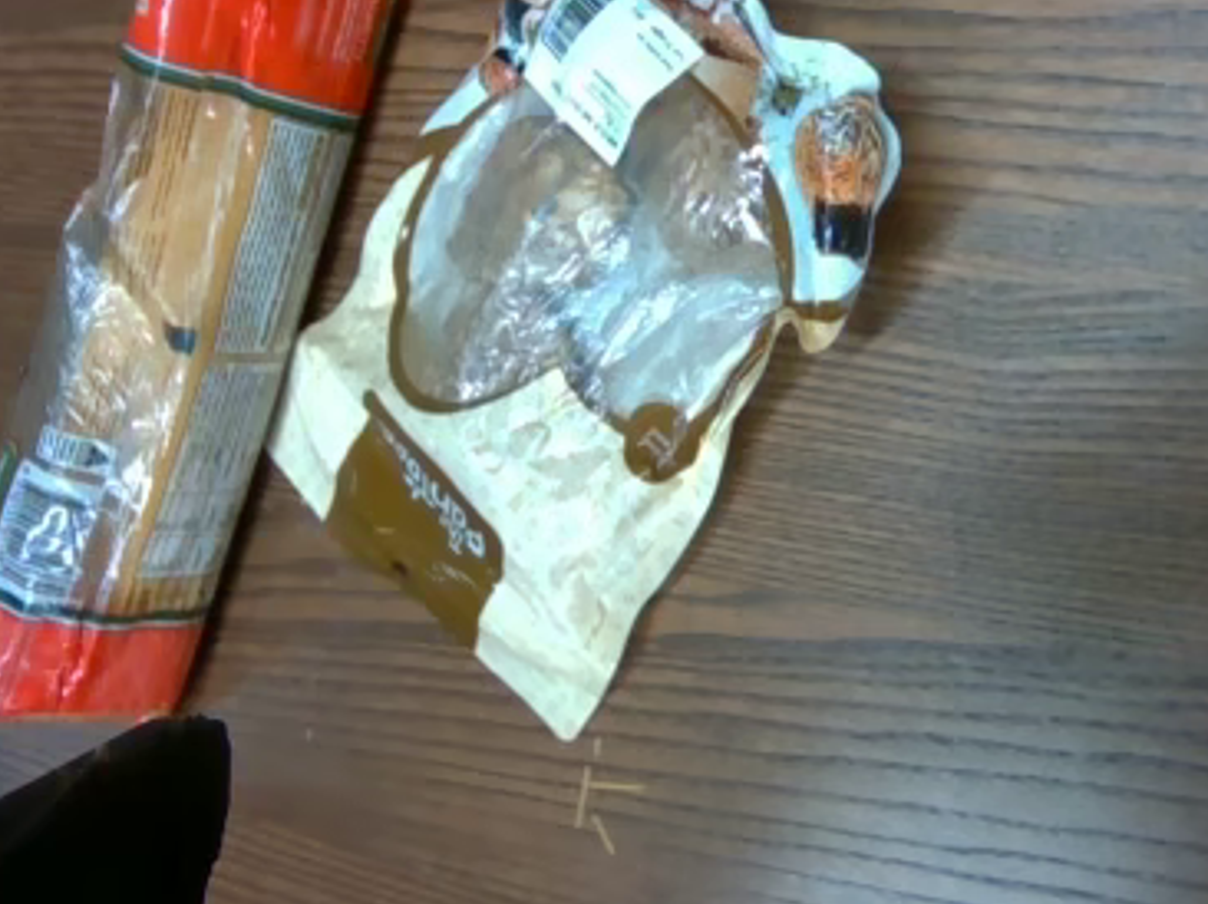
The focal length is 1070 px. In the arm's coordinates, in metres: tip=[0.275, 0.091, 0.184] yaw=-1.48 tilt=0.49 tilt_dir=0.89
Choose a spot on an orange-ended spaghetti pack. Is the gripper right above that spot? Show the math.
Orange-ended spaghetti pack: pixel (255, 31)
Spot straight below the gripper: (1012, 458)
Error right in the image ≈ -0.205 m
Error up in the image ≈ 0.116 m
Image right, in the arm's axes = (cos(yaw), sin(yaw)) = (cos(-1.48), sin(-1.48)) = (0.091, -0.996)
Image up, in the arm's axes = (-sin(yaw), cos(yaw)) = (0.996, 0.091)
Move = error right × image right + error up × image up = -0.205 × (0.091, -0.996) + 0.116 × (0.996, 0.091) = (0.097, 0.215) m
Goal = tip + move = (0.275, 0.091) + (0.097, 0.215) = (0.372, 0.306) m
Distance to move = √(0.097² + 0.215²) = 0.236 m
Lined up (within 0.02 m)? 0.236 ≥ 0.02, so no
